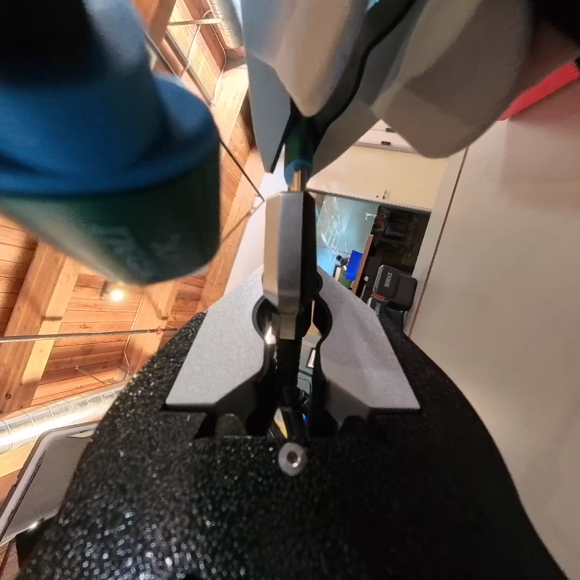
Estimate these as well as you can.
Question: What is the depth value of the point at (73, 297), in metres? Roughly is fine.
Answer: 2.45 metres

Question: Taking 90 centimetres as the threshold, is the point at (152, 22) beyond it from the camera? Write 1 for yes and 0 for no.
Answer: 1

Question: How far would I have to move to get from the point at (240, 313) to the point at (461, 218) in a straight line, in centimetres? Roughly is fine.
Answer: 44 centimetres

